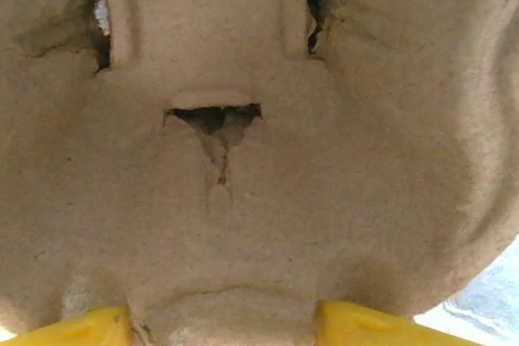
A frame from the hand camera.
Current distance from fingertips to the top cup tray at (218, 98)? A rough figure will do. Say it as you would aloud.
Five centimetres

